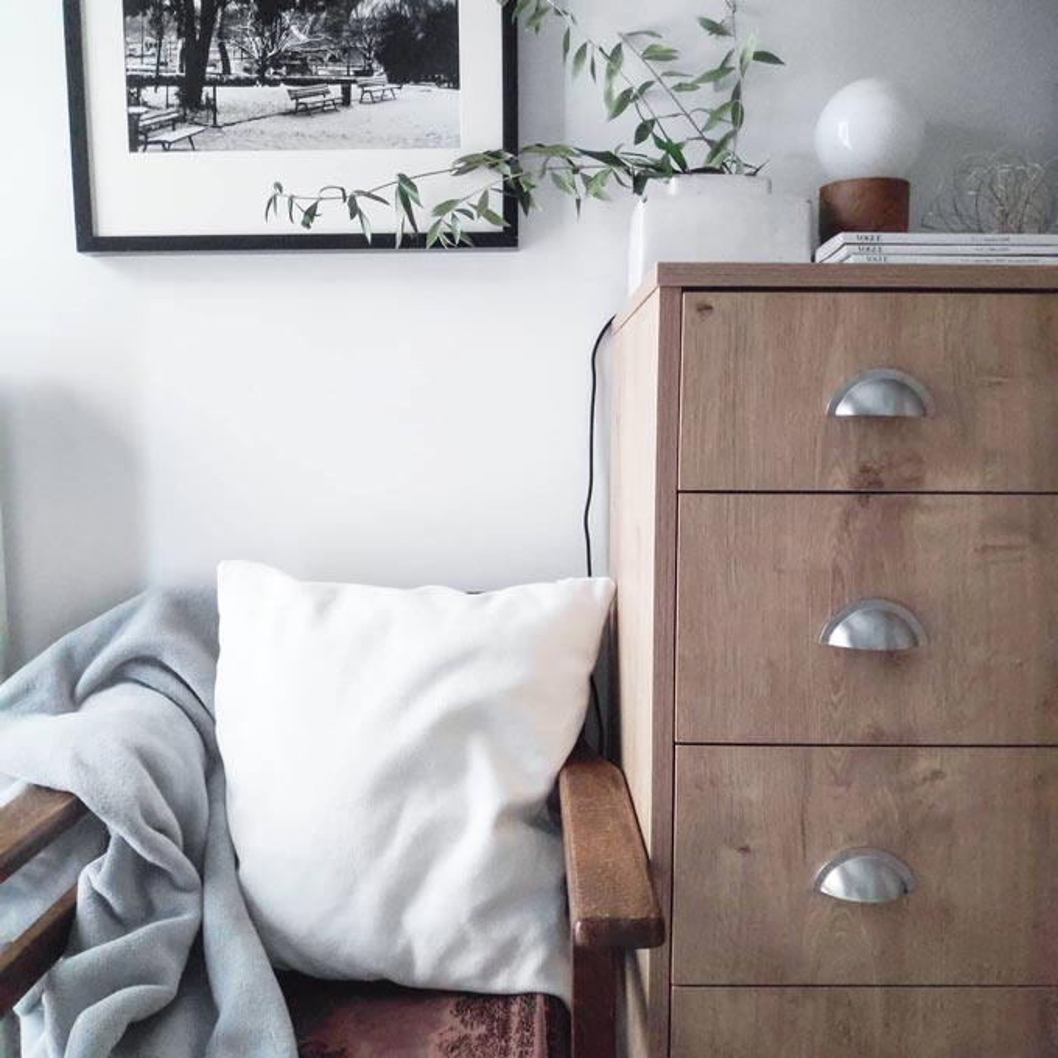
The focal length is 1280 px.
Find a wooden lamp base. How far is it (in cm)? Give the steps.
Position in the image: (864, 206)
Endpoints: (820, 212), (909, 199)
Apparent size = √((909 - 820)² + (212 - 199)²) = 90 px
Actual size ≈ 8.9 cm
Depth = focal length · actual size / apparent size = 1280 · 8.9 / 90 = 126.6 cm
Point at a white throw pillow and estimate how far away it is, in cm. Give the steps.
Position in the image: (403, 774)
Endpoints: (366, 587), (447, 988)
Apparent size = √((447 - 366)² + (988 - 587)²) = 409 px
Actual size ≈ 38.8 cm
Depth = focal length · actual size / apparent size = 1280 · 38.8 / 409 = 121.4 cm
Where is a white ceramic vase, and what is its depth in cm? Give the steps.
Position in the image: (718, 223)
Endpoints: (632, 227), (811, 218)
Apparent size = √((811 - 632)² + (227 - 218)²) = 179 px
Actual size ≈ 17.3 cm
Depth = focal length · actual size / apparent size = 1280 · 17.3 / 179 = 123.7 cm
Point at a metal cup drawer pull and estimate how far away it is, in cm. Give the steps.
Position in the image: (873, 627)
Endpoints: (820, 632), (923, 627)
Apparent size = √((923 - 820)² + (632 - 627)²) = 103 px
Actual size ≈ 8.6 cm
Depth = focal length · actual size / apparent size = 1280 · 8.6 / 103 = 106.9 cm
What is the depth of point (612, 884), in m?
1.038
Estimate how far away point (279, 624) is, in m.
1.261
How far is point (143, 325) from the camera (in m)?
1.435
